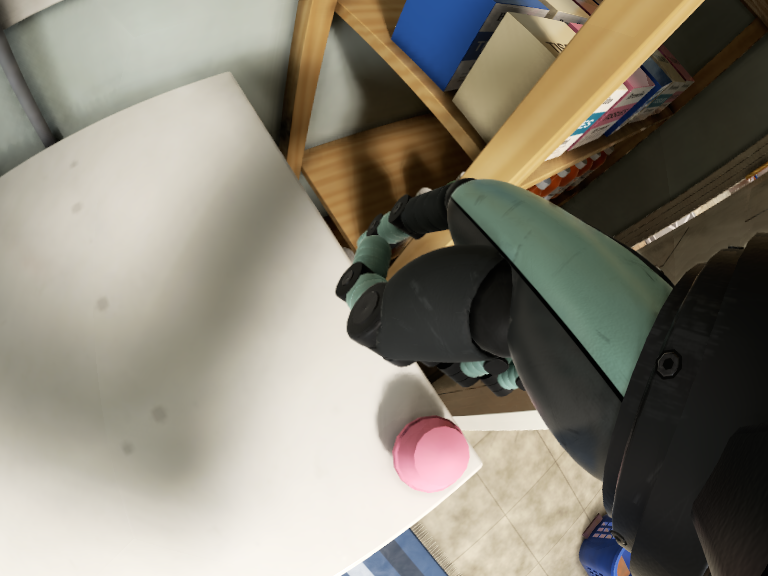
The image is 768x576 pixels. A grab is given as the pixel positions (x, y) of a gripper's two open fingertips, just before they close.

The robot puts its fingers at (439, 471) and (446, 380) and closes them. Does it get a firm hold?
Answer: No

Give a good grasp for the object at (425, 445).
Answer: [[414, 503], [436, 402]]

